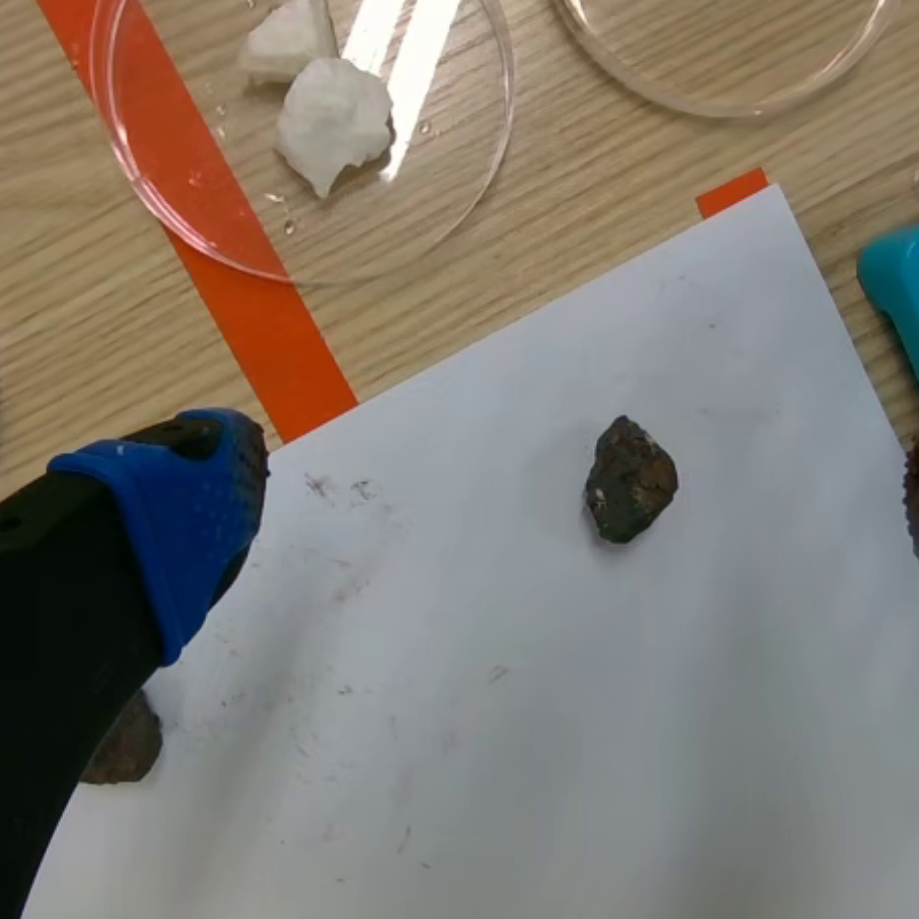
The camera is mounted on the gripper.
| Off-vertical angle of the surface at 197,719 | 90 deg |
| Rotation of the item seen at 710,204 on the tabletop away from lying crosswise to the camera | 27 deg |
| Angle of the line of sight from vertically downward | 5 deg |
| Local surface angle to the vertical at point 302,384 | 90 deg |
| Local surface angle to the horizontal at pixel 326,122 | 25 deg |
